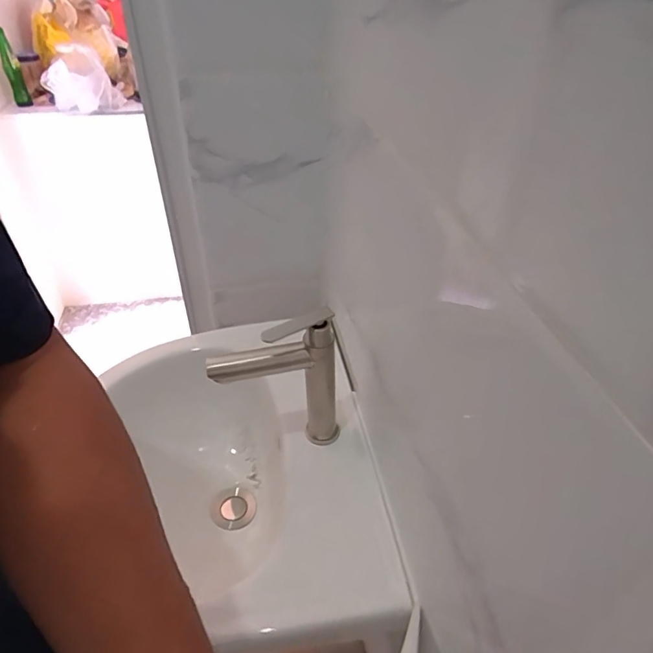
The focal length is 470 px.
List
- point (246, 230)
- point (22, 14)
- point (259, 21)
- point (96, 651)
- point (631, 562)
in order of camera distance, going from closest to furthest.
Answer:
point (631, 562) < point (96, 651) < point (259, 21) < point (246, 230) < point (22, 14)

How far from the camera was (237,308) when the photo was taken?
2.395 ft

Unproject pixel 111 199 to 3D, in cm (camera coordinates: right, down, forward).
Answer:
(-83.2, -49.2, 181.2)

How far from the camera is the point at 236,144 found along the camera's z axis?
59.5 centimetres

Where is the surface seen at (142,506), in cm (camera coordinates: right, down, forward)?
(-10.9, 10.7, 27.9)

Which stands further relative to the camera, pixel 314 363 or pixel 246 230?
pixel 246 230

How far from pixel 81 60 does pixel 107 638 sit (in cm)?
177.0

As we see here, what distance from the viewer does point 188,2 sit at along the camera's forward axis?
499 millimetres

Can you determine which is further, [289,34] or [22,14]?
[22,14]

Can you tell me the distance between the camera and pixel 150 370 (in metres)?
0.627

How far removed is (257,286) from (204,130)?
227 millimetres

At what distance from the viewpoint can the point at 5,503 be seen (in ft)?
0.823

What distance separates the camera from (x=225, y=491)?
629 millimetres

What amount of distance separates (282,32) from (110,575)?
1.773 ft

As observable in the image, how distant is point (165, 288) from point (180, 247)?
1339 millimetres

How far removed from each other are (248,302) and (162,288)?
1373 mm

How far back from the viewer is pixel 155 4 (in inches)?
19.75

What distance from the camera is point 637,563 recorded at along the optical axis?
159 mm

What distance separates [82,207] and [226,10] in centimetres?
158.1

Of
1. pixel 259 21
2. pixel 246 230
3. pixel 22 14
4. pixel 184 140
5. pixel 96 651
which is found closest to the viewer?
pixel 96 651

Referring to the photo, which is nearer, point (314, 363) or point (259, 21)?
point (314, 363)

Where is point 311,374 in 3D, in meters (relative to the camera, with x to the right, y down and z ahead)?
(-0.015, 0.048, 0.470)

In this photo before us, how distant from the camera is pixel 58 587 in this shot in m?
0.239
